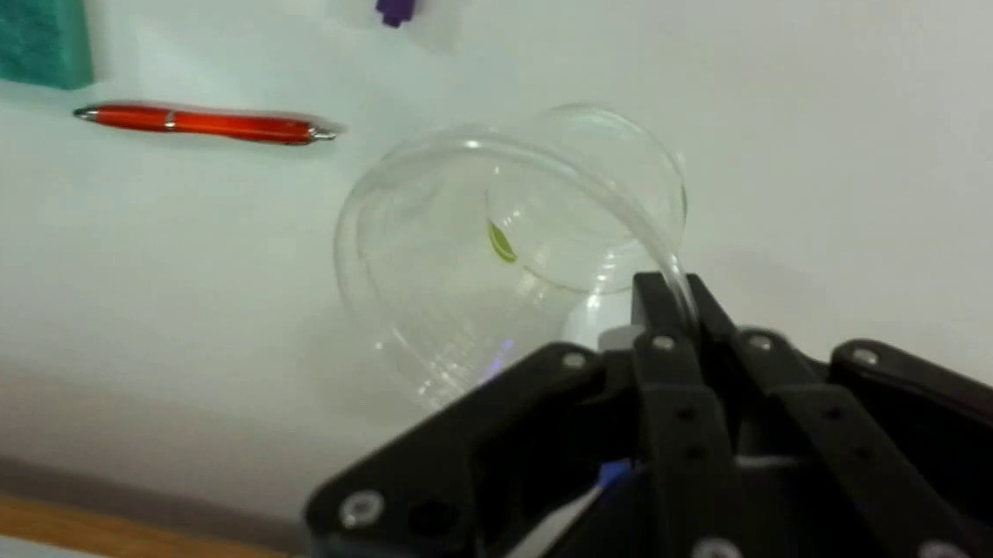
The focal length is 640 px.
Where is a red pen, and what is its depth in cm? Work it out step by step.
Location: (273, 130)
Opposite edges: (74, 112), (335, 135)
Apparent size = sqrt((335 - 74)^2 + (135 - 112)^2) = 262 px
True size: about 13.8 cm
Depth = focal length * true size / apparent size = 640 * 13.8 / 262 = 33.7 cm
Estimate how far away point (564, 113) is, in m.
0.347
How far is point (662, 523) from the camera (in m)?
0.073
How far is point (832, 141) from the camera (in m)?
0.353
